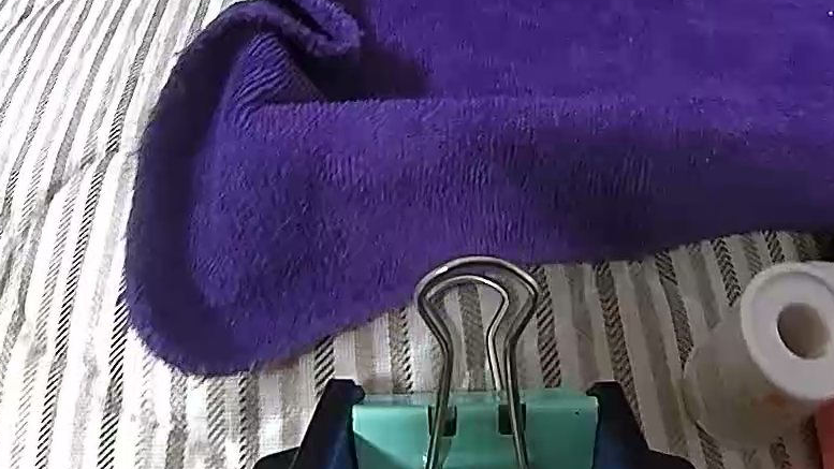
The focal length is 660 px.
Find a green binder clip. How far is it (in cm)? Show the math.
Position in the image: (503, 457)
Edge pixels: (371, 397), (590, 397)
Size in the image = 590 - 371 = 219 px
True size ~ 3.7 cm
Distance = focal length * true size / size in the image = 660 * 3.7 / 219 = 11.2 cm
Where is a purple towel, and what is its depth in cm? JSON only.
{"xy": [527, 30], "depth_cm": 19.1}
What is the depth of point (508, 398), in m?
0.106
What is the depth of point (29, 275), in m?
0.139
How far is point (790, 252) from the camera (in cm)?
15.5
